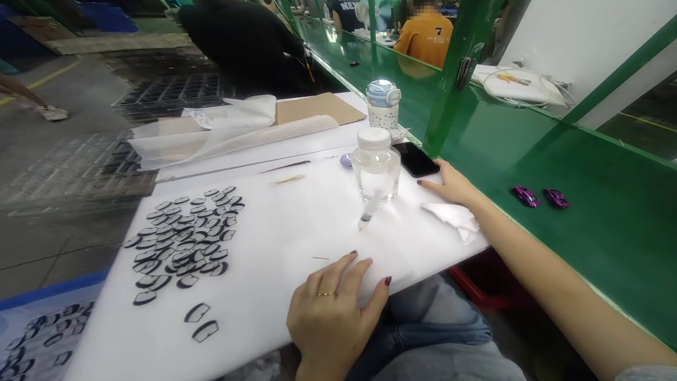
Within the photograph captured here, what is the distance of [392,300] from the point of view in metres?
0.371

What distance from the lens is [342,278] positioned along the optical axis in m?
0.204

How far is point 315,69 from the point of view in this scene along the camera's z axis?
1.278 meters

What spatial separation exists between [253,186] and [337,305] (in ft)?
1.133

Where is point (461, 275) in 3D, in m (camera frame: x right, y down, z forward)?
(0.524, 0.500, 0.670)

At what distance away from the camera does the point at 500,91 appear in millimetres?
629

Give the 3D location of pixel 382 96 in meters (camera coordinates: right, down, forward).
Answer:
(0.092, -0.264, 0.375)

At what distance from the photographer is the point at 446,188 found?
299mm

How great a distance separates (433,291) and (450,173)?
0.324m

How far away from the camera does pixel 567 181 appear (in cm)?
58.1

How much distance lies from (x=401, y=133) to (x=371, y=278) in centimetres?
40.9

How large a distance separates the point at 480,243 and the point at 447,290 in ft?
0.609

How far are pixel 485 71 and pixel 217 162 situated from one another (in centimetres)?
125.6

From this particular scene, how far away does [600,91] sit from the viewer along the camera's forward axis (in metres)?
0.352

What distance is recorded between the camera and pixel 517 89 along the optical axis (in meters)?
0.616

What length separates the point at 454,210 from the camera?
279 mm

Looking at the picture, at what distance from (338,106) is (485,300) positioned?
3.922ft

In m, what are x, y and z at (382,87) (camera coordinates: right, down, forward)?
(0.094, -0.295, 0.382)
